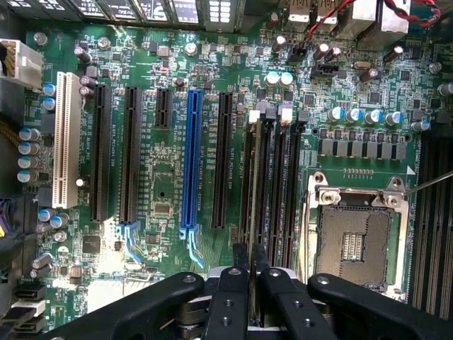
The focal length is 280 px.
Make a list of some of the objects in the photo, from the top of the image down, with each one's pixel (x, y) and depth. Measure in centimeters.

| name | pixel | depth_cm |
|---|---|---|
| white power connector | [24, 64] | 16.3 |
| black PCIe slot | [133, 96] | 17.9 |
| black RAM slot | [164, 103] | 18.0 |
| green motherboard | [359, 110] | 18.5 |
| black PCIe slot | [296, 129] | 18.2 |
| white PCI slot | [67, 133] | 17.2 |
| black PCIe slot | [223, 149] | 18.3 |
| black PCIe slot | [265, 150] | 18.8 |
| black PCIe slot | [100, 151] | 17.8 |
| black PCIe slot | [248, 157] | 18.9 |
| black PCIe slot | [277, 197] | 19.0 |
| blue PCIe slot | [188, 227] | 18.1 |

